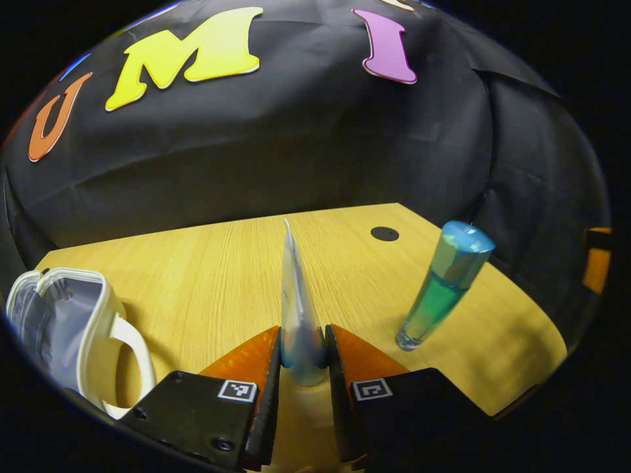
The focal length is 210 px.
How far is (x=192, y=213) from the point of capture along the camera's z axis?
380 millimetres

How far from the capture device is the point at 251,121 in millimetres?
316

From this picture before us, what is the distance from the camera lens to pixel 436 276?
0.12 m

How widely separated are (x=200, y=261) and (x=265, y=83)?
0.38 metres

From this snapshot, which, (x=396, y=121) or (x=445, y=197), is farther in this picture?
(x=445, y=197)

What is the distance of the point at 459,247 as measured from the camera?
9.9cm

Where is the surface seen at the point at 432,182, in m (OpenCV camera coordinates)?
(0.348, -0.180, 0.530)

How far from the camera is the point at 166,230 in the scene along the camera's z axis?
377 mm

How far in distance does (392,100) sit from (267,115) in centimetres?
28.9

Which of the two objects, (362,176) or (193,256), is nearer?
(193,256)

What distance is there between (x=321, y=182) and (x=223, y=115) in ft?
0.84

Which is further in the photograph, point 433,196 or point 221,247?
point 433,196

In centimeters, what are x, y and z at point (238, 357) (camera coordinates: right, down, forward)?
(-4.1, 7.4, 8.9)

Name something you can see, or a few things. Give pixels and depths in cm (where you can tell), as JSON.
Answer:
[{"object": "tube", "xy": [298, 309], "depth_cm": 9.8}, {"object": "bottle", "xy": [444, 286], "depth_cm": 11.6}, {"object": "table", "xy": [204, 276], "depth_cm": 27.0}, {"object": "small round black disc", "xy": [384, 233], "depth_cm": 39.0}, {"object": "suitcase", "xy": [66, 328]}]

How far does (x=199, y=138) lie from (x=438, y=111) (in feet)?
1.96

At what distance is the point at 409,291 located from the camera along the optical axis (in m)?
0.26

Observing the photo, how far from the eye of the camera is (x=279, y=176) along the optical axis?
0.40 m

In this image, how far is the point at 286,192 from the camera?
422mm
